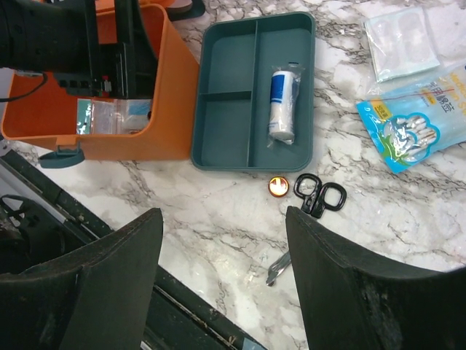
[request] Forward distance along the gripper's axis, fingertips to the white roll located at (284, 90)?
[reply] Approximately 229 mm.
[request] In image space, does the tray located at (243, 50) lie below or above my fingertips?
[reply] In the image, the tray located at (243, 50) is above the fingertips.
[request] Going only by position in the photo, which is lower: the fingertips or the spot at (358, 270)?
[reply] The spot at (358, 270) is lower in the photo.
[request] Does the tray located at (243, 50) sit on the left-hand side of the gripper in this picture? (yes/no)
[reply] no
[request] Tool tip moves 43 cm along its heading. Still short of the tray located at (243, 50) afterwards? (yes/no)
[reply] no
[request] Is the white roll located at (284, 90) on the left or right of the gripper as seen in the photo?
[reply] The answer is right.
